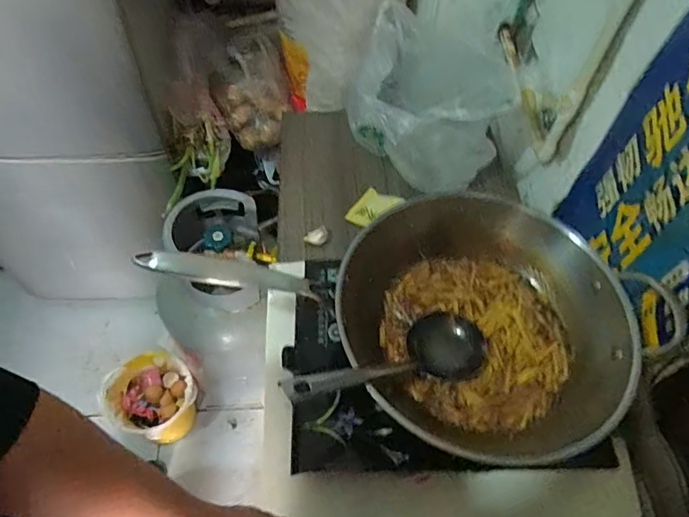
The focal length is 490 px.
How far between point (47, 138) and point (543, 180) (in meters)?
1.039

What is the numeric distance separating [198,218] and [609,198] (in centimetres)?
74.6

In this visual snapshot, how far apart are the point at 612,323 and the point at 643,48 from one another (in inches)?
13.79

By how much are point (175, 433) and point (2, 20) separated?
109.1 cm

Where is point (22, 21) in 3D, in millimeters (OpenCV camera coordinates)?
(-514, -378, 780)

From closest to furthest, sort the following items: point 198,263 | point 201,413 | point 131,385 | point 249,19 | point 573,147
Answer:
1. point 198,263
2. point 573,147
3. point 249,19
4. point 131,385
5. point 201,413

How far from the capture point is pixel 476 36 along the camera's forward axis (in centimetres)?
95.6

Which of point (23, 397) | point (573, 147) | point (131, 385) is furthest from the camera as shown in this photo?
point (131, 385)

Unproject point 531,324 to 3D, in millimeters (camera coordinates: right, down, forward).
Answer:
(231, 82, 602)

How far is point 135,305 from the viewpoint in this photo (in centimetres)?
153.1

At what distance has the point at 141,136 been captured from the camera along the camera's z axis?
43.43 inches

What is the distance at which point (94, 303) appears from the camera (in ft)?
5.088

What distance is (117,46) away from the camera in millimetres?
874

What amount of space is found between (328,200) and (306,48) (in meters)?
0.395

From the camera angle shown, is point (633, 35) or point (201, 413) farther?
point (201, 413)

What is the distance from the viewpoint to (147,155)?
113.1 cm

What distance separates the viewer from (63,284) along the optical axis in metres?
1.532

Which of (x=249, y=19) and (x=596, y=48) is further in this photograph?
(x=249, y=19)

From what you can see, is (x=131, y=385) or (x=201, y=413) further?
(x=201, y=413)

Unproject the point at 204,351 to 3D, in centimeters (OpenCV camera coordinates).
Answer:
(-29.3, 19.4, 102.0)

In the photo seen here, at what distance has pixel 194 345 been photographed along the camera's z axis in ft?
3.311

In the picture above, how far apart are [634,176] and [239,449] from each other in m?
1.220

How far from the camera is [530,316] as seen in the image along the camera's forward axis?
1.990ft
